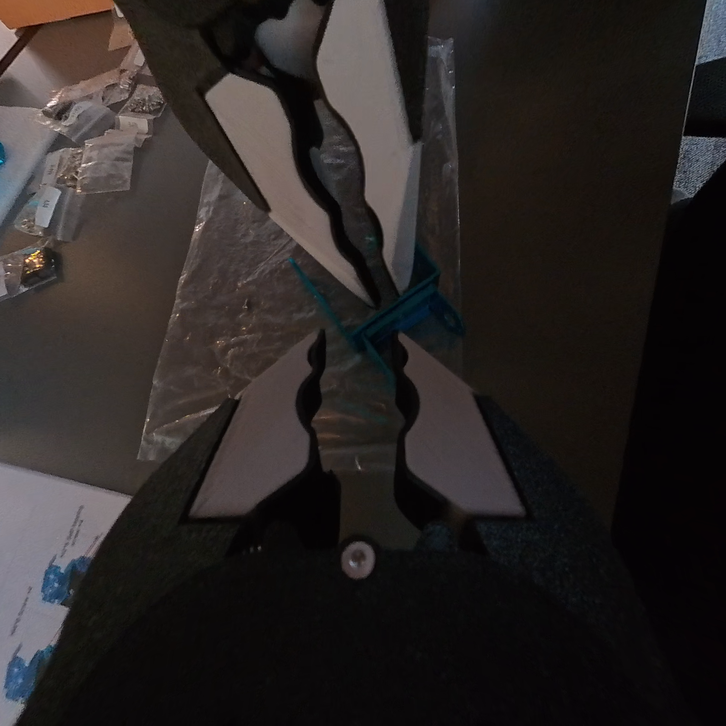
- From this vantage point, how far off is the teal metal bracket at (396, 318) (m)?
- 0.147 meters
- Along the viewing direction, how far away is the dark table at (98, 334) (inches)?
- 7.8 inches
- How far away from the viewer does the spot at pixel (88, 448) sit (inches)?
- 6.9 inches
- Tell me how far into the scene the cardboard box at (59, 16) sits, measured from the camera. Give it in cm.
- 30.9 centimeters
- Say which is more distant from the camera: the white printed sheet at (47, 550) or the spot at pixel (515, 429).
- The white printed sheet at (47, 550)
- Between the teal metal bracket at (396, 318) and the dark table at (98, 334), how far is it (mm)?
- 195 millimeters
